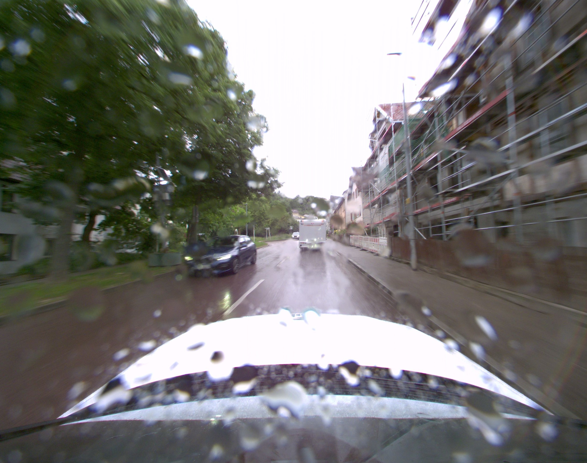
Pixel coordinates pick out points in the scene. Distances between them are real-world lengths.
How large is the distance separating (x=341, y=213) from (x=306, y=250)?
30.4 m

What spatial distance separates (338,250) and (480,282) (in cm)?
1227

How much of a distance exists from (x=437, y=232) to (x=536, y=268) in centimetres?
1286

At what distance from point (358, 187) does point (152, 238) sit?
72.0ft

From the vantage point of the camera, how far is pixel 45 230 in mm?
13915

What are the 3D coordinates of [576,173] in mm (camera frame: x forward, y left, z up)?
(5207, -6608, 1323)

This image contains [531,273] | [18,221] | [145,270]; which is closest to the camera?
[531,273]

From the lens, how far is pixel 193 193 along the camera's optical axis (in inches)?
559

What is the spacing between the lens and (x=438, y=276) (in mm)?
6465

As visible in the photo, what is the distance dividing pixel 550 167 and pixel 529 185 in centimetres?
65

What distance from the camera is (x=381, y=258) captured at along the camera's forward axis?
1123 cm

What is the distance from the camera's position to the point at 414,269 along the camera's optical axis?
25.1 feet

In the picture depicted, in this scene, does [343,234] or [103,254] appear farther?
[343,234]

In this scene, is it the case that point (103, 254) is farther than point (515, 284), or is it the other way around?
point (103, 254)

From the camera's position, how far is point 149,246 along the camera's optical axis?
16.3 metres

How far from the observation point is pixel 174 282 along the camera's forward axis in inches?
269

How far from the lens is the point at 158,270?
26.1 feet

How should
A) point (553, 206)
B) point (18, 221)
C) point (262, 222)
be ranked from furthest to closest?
1. point (262, 222)
2. point (18, 221)
3. point (553, 206)

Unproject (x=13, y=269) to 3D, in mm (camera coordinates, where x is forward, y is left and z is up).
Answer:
(11879, 15368, -2085)

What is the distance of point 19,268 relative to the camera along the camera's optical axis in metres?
10.8

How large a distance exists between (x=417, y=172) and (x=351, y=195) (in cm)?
2226

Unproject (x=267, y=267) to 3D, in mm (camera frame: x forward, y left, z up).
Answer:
(9499, 1300, -1610)

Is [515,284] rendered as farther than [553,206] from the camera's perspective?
No
